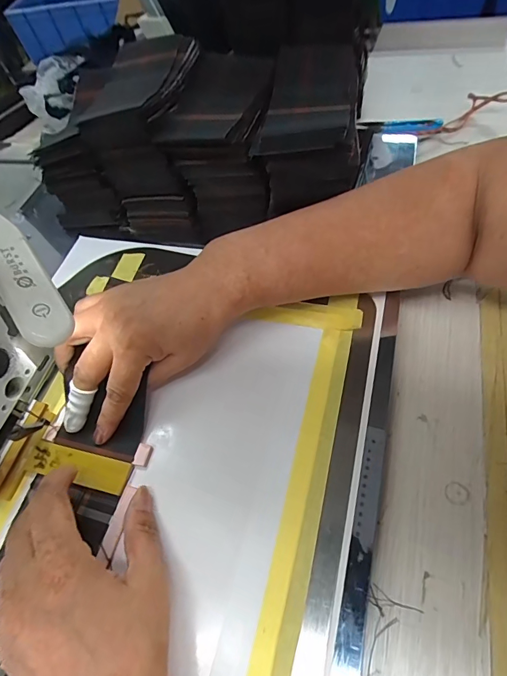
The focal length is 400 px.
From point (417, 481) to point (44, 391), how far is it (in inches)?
11.67

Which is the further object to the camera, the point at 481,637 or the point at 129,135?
the point at 129,135

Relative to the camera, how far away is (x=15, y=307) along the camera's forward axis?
0.230m

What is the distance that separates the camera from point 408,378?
0.319 meters

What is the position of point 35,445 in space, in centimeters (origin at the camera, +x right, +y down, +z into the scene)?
(-16.7, 8.2, 30.7)

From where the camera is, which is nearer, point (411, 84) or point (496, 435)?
point (496, 435)

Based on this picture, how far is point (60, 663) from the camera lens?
0.605ft

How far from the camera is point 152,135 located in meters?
0.349

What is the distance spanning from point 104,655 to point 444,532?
0.208 m

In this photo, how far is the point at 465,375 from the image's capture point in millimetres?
315

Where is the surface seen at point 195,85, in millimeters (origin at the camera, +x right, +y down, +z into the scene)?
(-59, -253, 401)

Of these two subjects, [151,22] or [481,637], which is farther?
[151,22]

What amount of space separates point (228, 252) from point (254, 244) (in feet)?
0.067

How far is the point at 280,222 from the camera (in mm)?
302

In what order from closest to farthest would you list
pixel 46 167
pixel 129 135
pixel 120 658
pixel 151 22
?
pixel 120 658 → pixel 129 135 → pixel 46 167 → pixel 151 22

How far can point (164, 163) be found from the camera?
1.223 ft

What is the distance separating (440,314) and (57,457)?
334 mm

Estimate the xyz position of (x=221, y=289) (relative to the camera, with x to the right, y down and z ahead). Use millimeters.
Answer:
(-23, -35, 289)

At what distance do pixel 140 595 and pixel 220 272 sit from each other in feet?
0.671

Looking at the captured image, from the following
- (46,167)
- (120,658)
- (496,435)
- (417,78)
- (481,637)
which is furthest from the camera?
(417,78)

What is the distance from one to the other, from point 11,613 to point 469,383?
12.70 inches

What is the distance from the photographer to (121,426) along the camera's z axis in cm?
29.7

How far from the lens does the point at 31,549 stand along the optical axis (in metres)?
0.210
